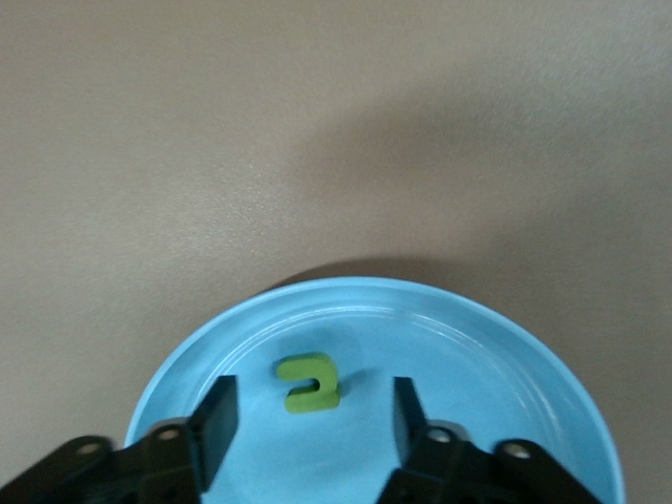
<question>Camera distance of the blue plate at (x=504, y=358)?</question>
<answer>0.162 m</answer>
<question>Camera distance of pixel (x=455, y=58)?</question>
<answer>0.157 m</answer>
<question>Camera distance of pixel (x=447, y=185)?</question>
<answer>0.165 m</answer>
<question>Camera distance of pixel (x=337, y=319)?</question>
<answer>0.169 m</answer>
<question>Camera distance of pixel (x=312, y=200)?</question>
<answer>0.170 m</answer>
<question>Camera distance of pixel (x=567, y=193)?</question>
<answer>0.163 m</answer>
